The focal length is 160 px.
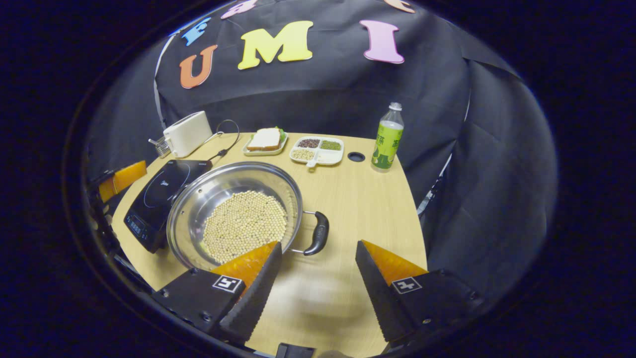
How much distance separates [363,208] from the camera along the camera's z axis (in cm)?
34.1

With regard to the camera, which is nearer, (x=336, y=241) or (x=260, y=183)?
(x=336, y=241)

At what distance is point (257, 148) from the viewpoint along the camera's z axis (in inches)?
19.24

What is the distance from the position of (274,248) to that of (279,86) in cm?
72.6

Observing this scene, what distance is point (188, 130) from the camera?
18.75 inches

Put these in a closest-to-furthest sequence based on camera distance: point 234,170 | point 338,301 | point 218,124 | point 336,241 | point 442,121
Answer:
point 338,301, point 336,241, point 234,170, point 442,121, point 218,124

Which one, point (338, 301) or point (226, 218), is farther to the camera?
point (226, 218)

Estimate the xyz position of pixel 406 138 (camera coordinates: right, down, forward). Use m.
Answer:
(0.426, -0.243, 0.668)

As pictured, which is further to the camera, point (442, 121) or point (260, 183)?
point (442, 121)

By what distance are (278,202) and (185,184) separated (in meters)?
0.28

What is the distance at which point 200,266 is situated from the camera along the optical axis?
0.17 meters

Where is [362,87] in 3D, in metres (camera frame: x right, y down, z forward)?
(0.183, -0.456, 0.546)

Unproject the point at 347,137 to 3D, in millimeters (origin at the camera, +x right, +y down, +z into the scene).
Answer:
(113, -206, 607)

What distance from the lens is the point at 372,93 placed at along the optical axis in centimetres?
55.6

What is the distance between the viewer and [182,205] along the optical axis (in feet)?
0.82

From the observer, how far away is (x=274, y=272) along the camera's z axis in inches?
4.25

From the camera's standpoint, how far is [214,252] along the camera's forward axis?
236 millimetres

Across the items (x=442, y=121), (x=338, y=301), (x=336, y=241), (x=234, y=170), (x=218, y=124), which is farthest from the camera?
(x=218, y=124)

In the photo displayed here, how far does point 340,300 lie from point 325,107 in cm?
74.4

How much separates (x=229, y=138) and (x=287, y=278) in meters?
0.68

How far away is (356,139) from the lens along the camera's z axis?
0.59 m

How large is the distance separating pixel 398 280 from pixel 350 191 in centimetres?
31.9

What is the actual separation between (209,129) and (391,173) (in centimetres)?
83.5
